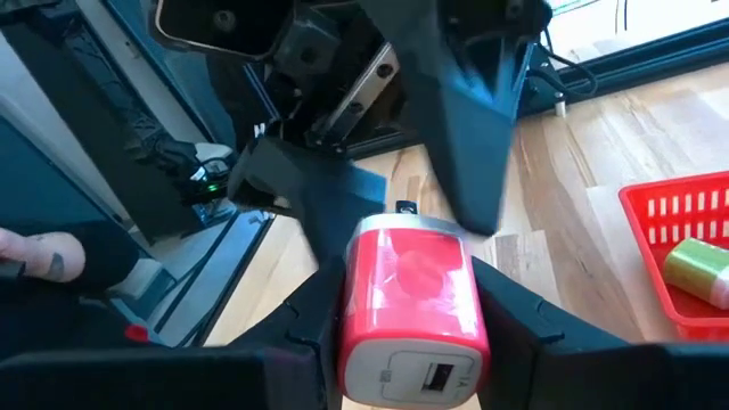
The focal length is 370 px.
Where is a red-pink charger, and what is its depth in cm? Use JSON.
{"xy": [414, 343], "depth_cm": 6.7}
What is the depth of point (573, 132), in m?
0.431
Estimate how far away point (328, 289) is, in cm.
8.0
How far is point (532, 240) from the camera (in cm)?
33.4
